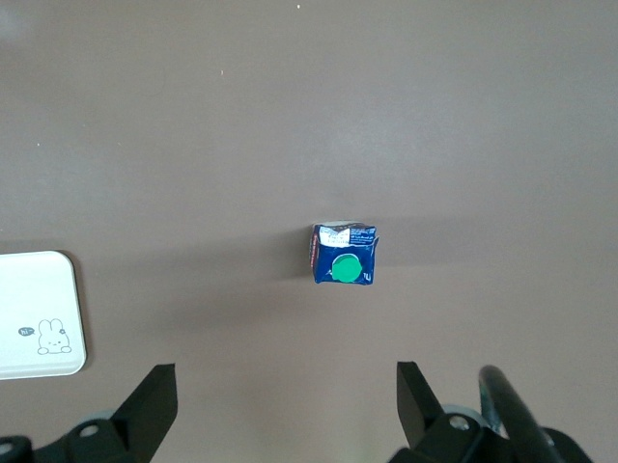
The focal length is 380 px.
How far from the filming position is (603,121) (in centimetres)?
59.5

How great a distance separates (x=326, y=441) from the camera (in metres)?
0.672

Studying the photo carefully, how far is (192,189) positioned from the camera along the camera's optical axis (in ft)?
2.027

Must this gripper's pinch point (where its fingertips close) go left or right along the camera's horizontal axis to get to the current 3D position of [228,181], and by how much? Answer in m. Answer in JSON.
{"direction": "left", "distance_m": 0.126}

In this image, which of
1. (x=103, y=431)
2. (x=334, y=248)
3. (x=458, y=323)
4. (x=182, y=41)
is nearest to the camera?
(x=103, y=431)

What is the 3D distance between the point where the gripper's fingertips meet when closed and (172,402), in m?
0.048

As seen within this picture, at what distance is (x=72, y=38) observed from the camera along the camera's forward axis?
0.589 metres

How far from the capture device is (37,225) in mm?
627

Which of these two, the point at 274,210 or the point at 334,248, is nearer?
the point at 334,248

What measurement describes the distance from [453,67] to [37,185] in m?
0.709

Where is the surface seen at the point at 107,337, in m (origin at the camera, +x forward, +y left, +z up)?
(0.651, 0.357, -0.183)

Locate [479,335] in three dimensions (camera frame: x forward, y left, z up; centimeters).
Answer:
(64.3, -29.1, -17.7)

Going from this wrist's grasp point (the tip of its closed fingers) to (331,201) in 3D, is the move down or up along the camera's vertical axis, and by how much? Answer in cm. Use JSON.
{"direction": "up", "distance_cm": 11.2}

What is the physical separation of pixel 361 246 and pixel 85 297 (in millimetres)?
508

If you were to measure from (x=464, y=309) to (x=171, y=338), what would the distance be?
510 mm

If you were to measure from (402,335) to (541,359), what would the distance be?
0.817 ft

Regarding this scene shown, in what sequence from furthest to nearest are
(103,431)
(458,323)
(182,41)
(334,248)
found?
(458,323), (182,41), (334,248), (103,431)

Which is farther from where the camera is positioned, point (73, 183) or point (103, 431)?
point (73, 183)

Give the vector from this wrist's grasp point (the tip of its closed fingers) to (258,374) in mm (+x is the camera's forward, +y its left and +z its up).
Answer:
(493, 82, -190)

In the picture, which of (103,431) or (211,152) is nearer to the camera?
(103,431)

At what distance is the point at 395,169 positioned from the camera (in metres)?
0.610

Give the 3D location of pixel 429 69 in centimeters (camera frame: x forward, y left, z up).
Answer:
(58.9, -18.7, 25.9)

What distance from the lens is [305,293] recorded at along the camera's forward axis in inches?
25.11

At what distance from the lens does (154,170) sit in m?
0.614

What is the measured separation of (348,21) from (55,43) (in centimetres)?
46.7

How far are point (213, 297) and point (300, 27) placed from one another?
0.463 metres

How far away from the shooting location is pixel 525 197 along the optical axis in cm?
61.2
